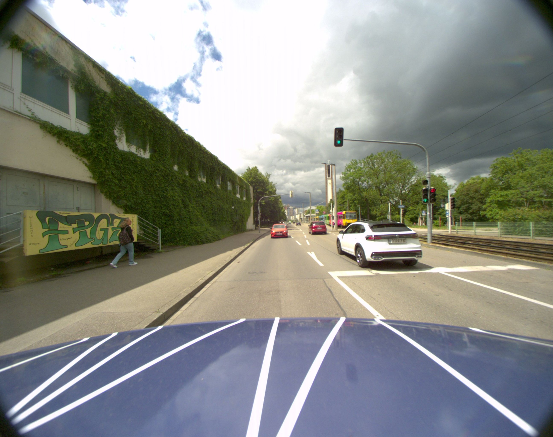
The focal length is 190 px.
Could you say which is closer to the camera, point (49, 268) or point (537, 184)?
point (49, 268)

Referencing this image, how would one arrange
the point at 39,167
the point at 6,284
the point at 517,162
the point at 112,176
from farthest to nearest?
the point at 517,162 > the point at 112,176 > the point at 39,167 > the point at 6,284

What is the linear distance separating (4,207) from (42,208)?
0.88 meters

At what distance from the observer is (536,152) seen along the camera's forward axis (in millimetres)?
52227

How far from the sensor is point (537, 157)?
168 feet

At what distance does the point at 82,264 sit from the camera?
750cm

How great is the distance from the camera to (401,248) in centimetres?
474

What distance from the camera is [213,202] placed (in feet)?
61.4

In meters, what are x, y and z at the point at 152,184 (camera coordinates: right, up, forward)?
(-7.10, 2.07, 10.98)

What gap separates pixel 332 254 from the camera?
9788mm

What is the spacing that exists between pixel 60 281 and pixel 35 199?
11.0ft

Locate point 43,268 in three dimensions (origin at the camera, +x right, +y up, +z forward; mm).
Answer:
(-7824, -1589, 6483)

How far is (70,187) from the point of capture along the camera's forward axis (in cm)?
757

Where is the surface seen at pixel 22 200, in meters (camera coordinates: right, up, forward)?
(-8.20, 0.65, 6.24)

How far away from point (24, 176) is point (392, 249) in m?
11.3

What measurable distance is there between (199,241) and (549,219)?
23.4 m

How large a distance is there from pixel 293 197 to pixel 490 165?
6675cm

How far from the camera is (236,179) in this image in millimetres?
26832

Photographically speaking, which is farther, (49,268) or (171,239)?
(171,239)

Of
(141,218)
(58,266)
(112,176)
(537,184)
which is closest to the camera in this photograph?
(58,266)

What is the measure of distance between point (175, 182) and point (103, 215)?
5.18 metres

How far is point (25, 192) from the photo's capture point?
631 cm
